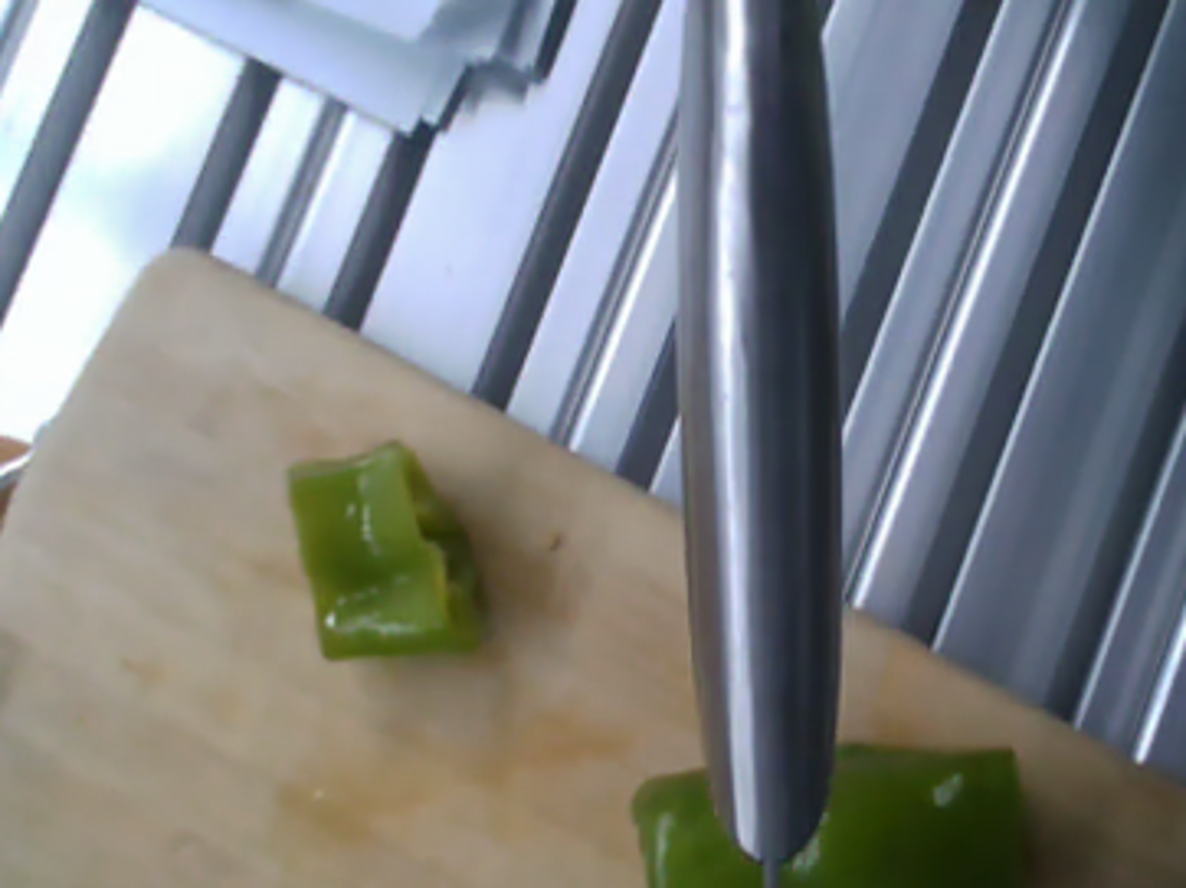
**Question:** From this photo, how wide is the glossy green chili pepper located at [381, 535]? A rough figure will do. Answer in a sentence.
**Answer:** It's about 4 cm across.

